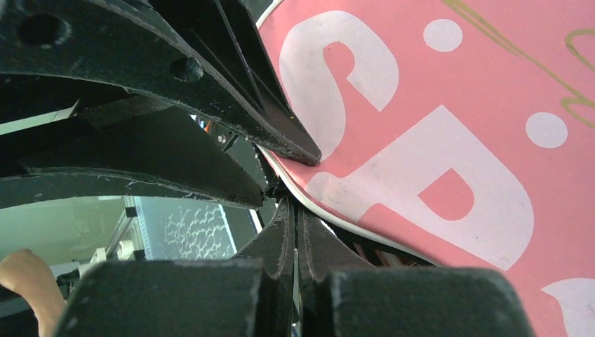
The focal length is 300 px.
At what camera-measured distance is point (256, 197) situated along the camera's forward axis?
15.6cm

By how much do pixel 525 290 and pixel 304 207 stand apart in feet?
0.370

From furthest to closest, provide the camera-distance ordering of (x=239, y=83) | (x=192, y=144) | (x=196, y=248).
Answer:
(x=196, y=248) → (x=192, y=144) → (x=239, y=83)

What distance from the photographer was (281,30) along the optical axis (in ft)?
0.624

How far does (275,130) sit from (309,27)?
4.11 inches

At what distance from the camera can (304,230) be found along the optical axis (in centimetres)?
9.9

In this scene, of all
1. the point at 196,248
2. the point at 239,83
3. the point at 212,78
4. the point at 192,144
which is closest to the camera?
the point at 212,78

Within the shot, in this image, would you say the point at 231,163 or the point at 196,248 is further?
the point at 196,248

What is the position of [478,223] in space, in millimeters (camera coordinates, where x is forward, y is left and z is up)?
(150, -89, -27)

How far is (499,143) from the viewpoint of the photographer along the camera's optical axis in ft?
0.530

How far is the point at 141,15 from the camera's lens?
0.068 meters

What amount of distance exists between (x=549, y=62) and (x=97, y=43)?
217 millimetres

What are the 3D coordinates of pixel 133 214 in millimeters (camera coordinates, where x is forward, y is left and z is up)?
(799, 442, -122)

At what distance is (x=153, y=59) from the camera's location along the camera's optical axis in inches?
2.96

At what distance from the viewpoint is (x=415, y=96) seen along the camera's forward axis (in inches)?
6.86

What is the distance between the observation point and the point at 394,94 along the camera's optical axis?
175 millimetres

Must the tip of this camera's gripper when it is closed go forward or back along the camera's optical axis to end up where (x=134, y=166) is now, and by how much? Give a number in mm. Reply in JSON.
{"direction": "back", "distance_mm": 39}

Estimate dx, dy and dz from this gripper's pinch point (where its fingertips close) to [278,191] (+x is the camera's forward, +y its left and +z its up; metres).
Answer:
(-0.008, 0.008, 0.006)

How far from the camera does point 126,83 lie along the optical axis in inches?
3.02

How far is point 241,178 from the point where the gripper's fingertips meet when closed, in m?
0.031

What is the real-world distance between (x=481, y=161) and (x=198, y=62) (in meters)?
0.148

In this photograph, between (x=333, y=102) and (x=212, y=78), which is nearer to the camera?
(x=212, y=78)

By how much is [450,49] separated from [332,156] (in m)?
0.104

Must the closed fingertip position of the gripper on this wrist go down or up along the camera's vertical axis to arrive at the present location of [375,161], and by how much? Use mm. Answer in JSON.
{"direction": "up", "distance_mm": 20}

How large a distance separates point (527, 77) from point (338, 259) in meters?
0.169

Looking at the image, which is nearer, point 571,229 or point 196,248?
point 571,229

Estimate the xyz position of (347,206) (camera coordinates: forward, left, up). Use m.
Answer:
(0.130, -0.020, -0.016)
